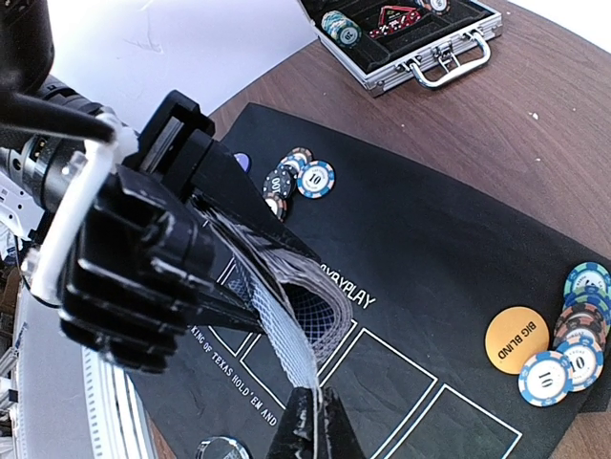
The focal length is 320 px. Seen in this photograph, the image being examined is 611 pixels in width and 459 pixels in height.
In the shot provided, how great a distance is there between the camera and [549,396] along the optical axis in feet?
0.512

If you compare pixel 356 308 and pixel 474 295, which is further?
pixel 356 308

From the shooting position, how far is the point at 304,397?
8.3 cm

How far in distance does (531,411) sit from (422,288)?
0.127 meters

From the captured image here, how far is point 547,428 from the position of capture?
0.149 meters

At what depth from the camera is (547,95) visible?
0.258 meters

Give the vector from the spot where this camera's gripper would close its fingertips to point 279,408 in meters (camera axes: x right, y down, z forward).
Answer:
(-0.027, 0.098, 0.150)

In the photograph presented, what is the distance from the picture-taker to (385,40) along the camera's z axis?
381mm

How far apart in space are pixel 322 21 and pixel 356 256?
0.376 m

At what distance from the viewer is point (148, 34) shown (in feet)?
1.405

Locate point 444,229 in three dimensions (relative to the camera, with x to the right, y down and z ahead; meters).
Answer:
(0.109, 0.002, 0.249)

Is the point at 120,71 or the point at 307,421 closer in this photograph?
the point at 307,421

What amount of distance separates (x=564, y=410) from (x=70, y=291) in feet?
0.864

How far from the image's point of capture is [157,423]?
10.93 inches

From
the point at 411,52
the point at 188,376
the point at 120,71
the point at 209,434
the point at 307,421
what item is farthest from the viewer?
the point at 120,71

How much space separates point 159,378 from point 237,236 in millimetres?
279

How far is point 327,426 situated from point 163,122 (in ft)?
0.387

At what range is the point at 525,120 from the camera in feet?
0.851

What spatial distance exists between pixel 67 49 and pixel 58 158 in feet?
1.612

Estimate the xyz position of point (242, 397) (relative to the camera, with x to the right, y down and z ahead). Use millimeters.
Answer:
(-61, 153, 261)

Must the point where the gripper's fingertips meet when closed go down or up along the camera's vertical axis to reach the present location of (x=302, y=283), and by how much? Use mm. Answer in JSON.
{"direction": "up", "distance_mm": 33}

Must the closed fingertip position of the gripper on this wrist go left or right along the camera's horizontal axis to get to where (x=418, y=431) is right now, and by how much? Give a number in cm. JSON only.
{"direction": "right", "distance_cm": 7.5}

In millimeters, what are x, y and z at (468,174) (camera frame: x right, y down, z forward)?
(142, -47, 265)

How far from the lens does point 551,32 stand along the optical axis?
0.287 metres

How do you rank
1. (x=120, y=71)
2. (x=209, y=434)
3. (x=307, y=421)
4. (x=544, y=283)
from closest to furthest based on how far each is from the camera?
(x=307, y=421), (x=544, y=283), (x=209, y=434), (x=120, y=71)

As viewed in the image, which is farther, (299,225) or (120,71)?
(120,71)

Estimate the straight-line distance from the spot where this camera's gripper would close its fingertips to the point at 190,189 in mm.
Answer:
91
